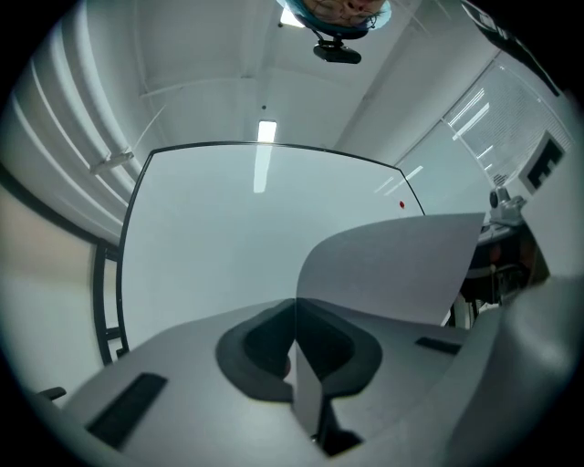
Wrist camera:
Depth estimate for the point at (245, 151), please. Reply in plain English.
Answer:
0.385 meters, roughly.
Tell me the distance from the viewpoint to the point at (225, 249). Reply in plain English.
Answer:
0.268 meters, roughly.
Quick one: depth of the point at (198, 140)? Reply in plain English.
Answer:
Its depth is about 1.529 meters.
the point at (261, 183) further from lens than the point at (237, 231)
Answer:
yes
Please compute the straight-line distance between the point at (179, 212) and the point at (261, 183). Reply in plain English.
Answer:
I'd say 0.218 meters.
Which has the larger distance to the camera, the point at (179, 212) or the point at (305, 114)? Reply in plain English.
Answer:
The point at (305, 114), by depth.
